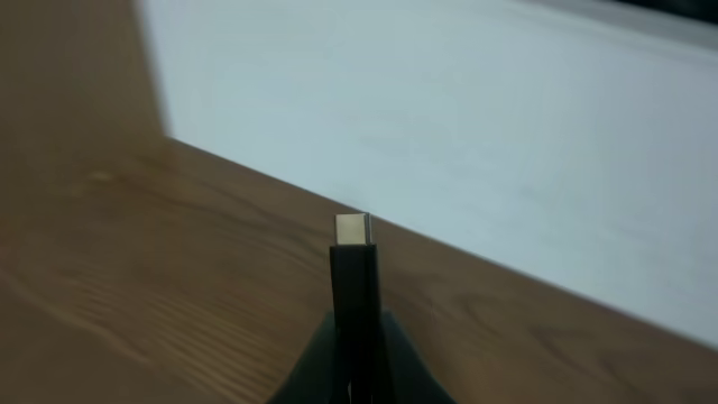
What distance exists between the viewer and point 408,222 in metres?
0.61

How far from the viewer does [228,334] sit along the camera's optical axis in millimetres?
441

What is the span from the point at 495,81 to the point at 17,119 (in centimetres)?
59.6

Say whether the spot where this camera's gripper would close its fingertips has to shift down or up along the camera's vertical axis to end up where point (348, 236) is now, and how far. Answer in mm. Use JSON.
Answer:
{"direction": "up", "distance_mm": 26}

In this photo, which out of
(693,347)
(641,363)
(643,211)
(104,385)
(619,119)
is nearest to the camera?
(104,385)

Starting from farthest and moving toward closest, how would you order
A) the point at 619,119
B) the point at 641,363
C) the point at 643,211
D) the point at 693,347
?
the point at 693,347, the point at 641,363, the point at 643,211, the point at 619,119

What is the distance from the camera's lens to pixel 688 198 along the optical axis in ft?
1.42

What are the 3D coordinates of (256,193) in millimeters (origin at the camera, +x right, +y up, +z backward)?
(-183, 16, -633)

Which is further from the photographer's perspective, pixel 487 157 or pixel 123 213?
pixel 123 213

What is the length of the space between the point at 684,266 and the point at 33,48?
88.0 cm

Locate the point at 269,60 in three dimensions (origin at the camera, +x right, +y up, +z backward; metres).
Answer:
(-0.135, 0.209, -0.533)

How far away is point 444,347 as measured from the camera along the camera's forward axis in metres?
0.47

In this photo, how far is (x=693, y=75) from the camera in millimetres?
367

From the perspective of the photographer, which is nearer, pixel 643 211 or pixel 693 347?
pixel 643 211

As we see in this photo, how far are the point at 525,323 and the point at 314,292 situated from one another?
0.30m

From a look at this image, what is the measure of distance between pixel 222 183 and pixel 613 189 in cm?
59.2

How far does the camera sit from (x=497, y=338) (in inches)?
19.56

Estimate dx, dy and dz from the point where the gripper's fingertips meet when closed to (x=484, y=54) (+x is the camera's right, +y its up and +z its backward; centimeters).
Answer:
(14.4, 20.8, -33.1)

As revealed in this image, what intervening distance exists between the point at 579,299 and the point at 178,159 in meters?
0.72

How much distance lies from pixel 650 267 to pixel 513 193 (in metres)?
0.21

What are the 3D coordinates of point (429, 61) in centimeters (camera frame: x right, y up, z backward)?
(8.4, 17.6, -45.3)

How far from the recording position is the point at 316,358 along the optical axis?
0.222 ft

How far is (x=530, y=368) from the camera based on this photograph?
471mm

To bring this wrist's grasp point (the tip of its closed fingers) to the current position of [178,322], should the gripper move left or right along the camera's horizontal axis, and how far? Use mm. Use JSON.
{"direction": "left", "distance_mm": 222}

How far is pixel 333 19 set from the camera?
1.530 ft

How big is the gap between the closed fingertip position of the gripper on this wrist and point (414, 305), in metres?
0.44

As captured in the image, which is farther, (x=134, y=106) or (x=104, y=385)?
(x=134, y=106)
